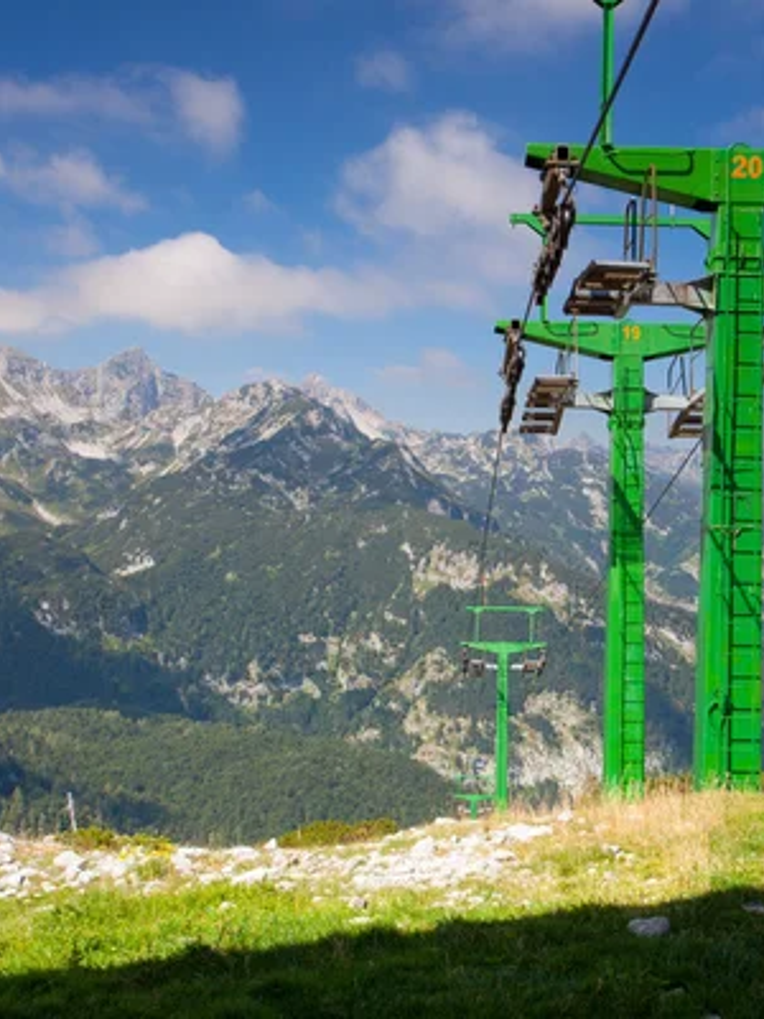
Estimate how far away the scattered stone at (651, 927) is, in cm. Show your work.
Endpoints: (627, 927), (670, 927)
Real span ≈ 37.4 cm
Span in the image = 670 - 627 = 43 px
Focal length ≈ 1000 px
Distance = focal length · real span / span in the image = 1000 · 37.4 / 43 = 869.8 cm
